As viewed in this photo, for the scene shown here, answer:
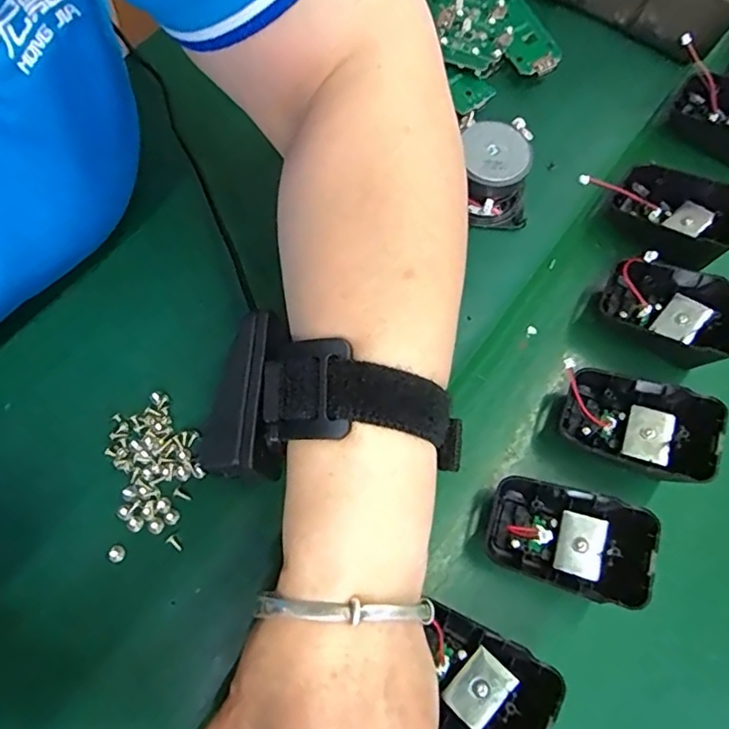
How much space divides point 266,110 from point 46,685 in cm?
25.9

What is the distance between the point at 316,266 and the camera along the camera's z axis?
20.1 cm

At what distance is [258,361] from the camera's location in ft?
0.758

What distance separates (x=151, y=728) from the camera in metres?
0.234

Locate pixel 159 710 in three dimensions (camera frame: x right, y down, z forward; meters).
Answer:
(-0.089, 0.150, 0.237)

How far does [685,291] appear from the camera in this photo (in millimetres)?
314

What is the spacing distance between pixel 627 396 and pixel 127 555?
26.0cm

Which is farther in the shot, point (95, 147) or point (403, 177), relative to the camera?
point (95, 147)

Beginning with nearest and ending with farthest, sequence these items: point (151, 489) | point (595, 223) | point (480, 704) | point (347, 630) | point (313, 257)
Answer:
point (347, 630) < point (313, 257) < point (480, 704) < point (151, 489) < point (595, 223)

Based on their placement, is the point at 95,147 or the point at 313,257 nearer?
the point at 313,257

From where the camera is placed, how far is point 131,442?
0.271 metres

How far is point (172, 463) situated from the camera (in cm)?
26.8

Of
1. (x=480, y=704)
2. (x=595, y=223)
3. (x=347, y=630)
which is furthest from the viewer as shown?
(x=595, y=223)

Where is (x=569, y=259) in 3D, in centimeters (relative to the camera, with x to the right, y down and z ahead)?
(12.2, -6.2, 33.8)

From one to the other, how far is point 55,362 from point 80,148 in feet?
0.375

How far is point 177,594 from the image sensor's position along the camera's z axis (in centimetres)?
24.9

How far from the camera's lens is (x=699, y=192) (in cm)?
32.7

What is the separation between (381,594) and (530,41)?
35.6 centimetres

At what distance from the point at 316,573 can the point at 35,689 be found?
0.488ft

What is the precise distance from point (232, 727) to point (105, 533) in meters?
0.108

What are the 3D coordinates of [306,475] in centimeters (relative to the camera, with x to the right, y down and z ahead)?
(-2.0, 3.8, 19.0)

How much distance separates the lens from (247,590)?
253 mm

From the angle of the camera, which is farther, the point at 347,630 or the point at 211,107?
the point at 211,107
